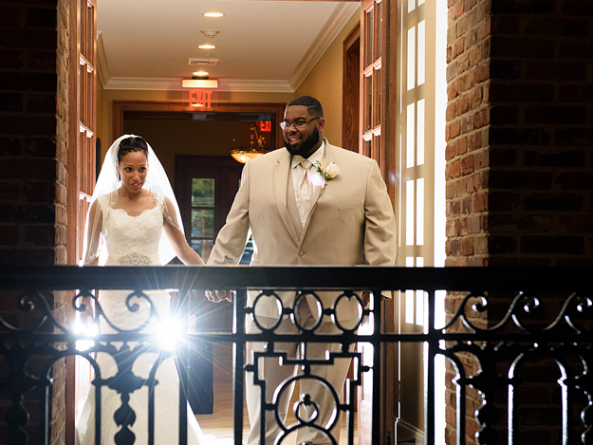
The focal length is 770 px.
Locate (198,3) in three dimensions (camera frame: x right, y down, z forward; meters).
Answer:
(-0.89, -1.99, 7.08)

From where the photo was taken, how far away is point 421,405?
4.34 metres

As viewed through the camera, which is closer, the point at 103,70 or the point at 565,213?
the point at 565,213

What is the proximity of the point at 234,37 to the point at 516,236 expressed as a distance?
6140 millimetres

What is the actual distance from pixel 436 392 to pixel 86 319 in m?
2.03

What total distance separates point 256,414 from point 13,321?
1689mm

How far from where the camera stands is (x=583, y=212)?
2.91 metres

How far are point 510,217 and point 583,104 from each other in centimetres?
50

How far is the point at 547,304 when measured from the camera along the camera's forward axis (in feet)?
9.44

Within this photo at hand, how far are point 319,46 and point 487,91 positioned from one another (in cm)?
569

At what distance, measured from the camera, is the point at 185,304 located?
191 centimetres

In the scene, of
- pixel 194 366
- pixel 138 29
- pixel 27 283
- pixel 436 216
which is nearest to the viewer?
pixel 27 283

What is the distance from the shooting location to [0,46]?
270cm

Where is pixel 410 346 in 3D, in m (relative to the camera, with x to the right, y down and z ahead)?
(0.66, 0.72, 4.52)

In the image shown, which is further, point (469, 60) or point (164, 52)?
point (164, 52)

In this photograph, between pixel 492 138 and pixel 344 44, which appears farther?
pixel 344 44

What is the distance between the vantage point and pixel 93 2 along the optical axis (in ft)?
15.0

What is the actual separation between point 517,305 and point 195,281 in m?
0.79

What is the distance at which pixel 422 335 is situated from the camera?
196 cm

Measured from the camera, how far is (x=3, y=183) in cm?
269

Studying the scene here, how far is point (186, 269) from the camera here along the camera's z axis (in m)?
1.86

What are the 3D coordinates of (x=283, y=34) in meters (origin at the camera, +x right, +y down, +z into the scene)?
(-0.15, -1.99, 8.30)

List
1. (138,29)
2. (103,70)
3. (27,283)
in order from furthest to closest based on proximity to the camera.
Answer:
(103,70) → (138,29) → (27,283)
